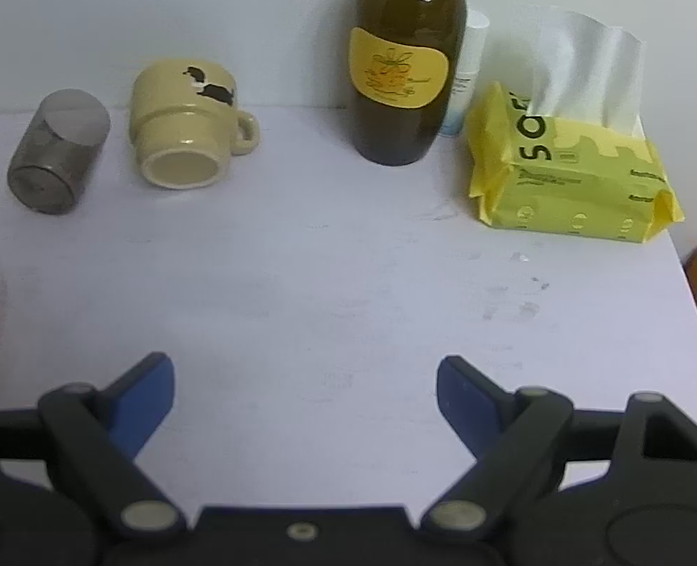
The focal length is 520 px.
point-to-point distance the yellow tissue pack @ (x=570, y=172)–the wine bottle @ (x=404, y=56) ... 14.9 cm.
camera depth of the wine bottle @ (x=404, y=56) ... 34.2 cm.
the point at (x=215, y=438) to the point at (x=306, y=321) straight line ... 10.1 cm.
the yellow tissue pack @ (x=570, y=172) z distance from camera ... 36.1 cm.
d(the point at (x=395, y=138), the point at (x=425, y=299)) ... 13.4 cm.
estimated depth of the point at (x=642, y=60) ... 32.5 cm.
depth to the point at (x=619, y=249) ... 41.5 cm.
